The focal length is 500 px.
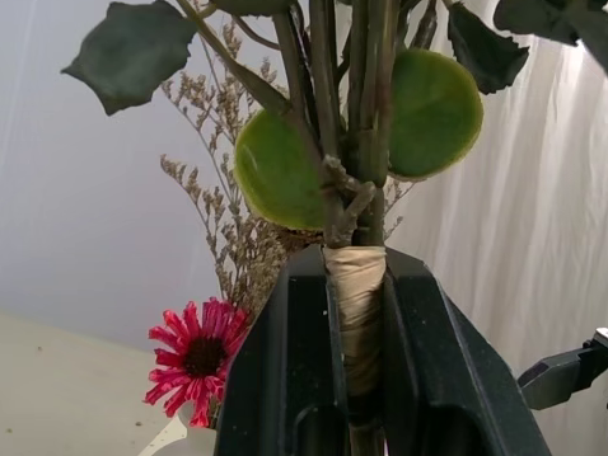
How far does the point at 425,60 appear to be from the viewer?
0.10 metres

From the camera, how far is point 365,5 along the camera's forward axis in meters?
0.08

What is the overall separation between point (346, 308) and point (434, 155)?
1.28 inches

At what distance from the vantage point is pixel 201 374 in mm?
225

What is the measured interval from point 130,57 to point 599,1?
0.09m

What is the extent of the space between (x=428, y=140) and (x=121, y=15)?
0.07 meters

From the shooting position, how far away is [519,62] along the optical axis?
0.13 metres

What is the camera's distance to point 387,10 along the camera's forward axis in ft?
0.27

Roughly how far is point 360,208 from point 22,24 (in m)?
0.83

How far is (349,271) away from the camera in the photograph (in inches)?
3.26

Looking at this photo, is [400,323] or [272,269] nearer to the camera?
[400,323]

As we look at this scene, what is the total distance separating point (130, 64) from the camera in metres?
0.10

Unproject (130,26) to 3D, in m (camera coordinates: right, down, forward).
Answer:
(-0.035, -0.040, 0.099)

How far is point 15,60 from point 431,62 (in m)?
0.81

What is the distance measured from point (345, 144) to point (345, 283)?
0.080 ft

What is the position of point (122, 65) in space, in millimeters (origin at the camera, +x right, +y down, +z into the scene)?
(-36, -32, 98)

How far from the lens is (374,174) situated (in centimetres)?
8.5

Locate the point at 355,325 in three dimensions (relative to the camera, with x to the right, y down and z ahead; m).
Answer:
(0.008, 0.016, 0.079)

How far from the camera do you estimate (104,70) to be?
0.314ft

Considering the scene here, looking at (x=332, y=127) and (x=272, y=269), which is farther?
(x=272, y=269)
